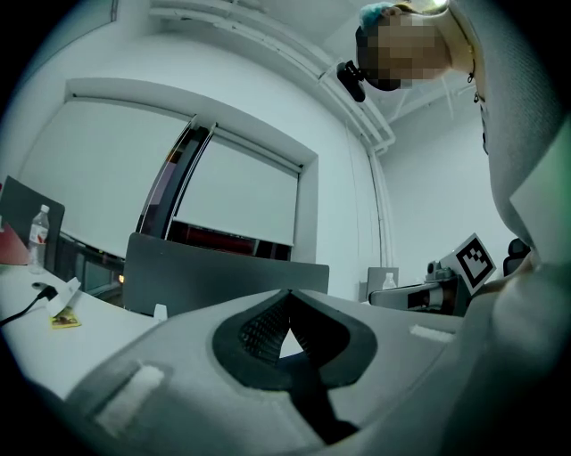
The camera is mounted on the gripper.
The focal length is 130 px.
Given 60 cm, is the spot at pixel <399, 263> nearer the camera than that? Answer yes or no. no
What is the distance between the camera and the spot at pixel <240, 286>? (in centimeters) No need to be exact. about 40 cm
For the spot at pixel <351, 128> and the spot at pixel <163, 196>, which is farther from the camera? the spot at pixel <351, 128>
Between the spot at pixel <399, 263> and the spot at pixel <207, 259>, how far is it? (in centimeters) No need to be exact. about 184 cm
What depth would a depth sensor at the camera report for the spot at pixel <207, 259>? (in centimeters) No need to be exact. about 37 cm
